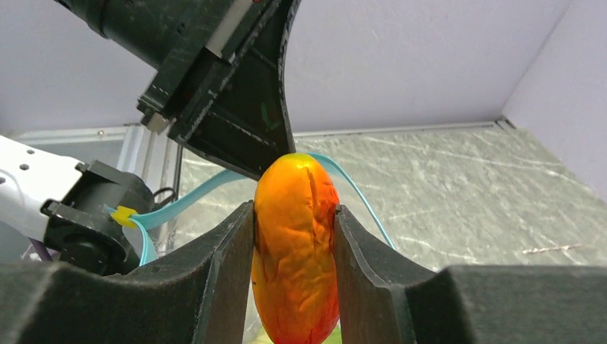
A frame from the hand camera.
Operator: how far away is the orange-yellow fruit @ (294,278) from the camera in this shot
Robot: About 13cm.
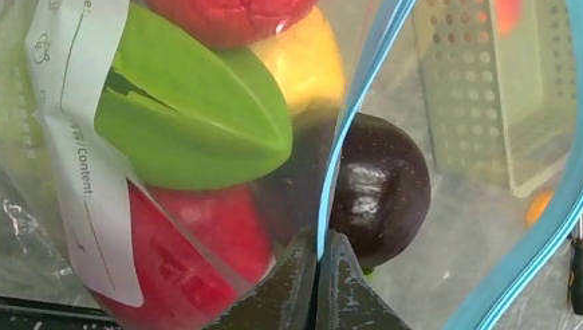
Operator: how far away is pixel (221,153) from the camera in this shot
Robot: About 19cm.
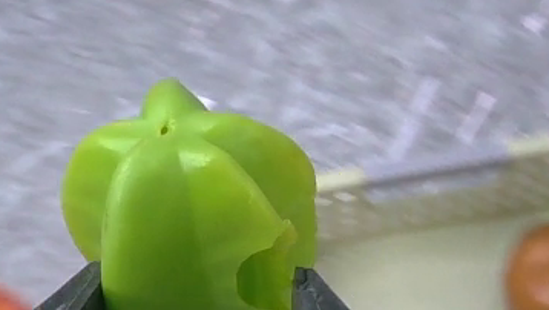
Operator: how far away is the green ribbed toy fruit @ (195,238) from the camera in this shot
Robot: About 12cm.
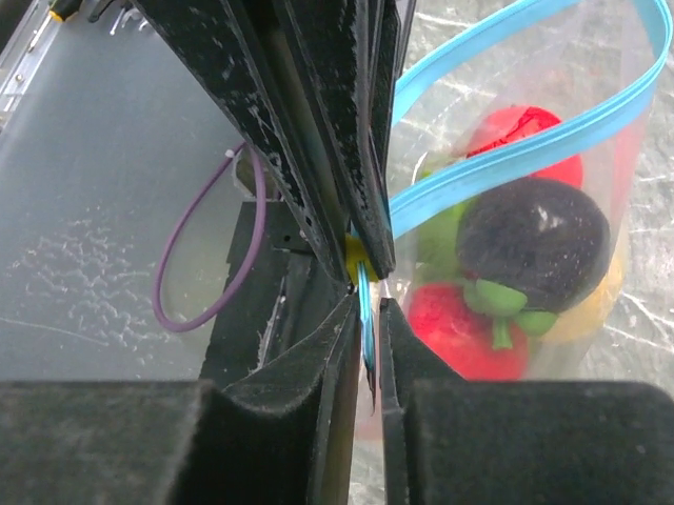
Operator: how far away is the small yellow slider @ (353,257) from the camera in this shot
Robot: About 13cm.
